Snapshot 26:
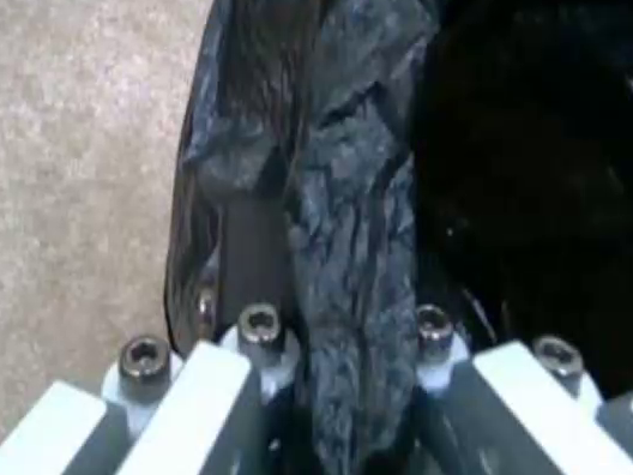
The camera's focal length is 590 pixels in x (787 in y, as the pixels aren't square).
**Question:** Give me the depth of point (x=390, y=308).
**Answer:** 9.7 cm

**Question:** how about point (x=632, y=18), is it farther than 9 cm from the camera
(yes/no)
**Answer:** yes

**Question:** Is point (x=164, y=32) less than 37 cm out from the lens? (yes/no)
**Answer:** no

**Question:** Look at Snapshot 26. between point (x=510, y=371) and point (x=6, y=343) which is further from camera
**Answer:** point (x=6, y=343)

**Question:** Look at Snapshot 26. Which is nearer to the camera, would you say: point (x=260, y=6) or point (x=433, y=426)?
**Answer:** point (x=433, y=426)

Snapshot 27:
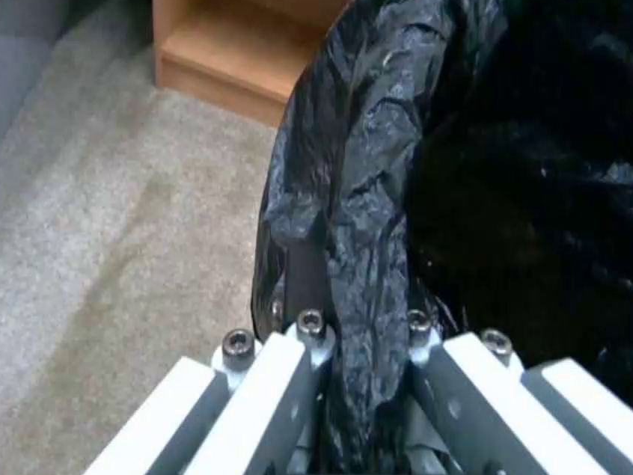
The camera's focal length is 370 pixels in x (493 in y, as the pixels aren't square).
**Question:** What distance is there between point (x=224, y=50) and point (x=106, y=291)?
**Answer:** 44.0 cm

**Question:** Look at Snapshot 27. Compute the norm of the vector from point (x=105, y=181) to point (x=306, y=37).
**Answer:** 51.3 cm

